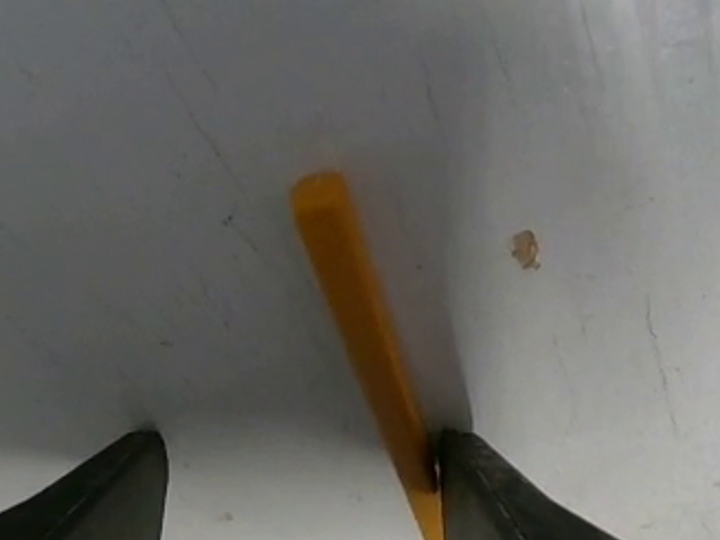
Query: camera to the point at (132, 277) distance pls
(in millimetres) Answer in JSON.
Result: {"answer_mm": 122}
Query: How far away does the point at (501, 323) sit from the point where this was shot (millimetres)? Answer in JSON.
Result: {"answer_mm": 130}
Query: Where along the depth axis is the point at (552, 170), counting from the camera (millimetres)? Answer in JSON.
Result: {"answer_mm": 113}
Query: Depth reading at the point at (58, 268) (millimetres)? Answer in JSON.
Result: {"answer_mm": 121}
